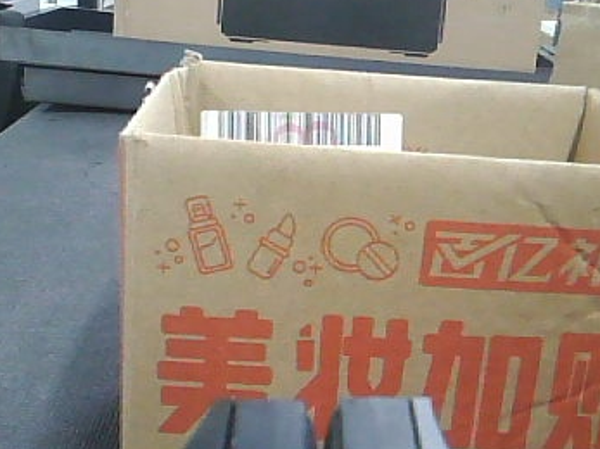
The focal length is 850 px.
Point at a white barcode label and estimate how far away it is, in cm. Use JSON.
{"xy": [377, 130], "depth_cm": 40.0}
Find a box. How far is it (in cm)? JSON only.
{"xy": [519, 268], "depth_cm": 27.0}
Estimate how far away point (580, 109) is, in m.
0.41
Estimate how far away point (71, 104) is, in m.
0.91
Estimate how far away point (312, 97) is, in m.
0.40
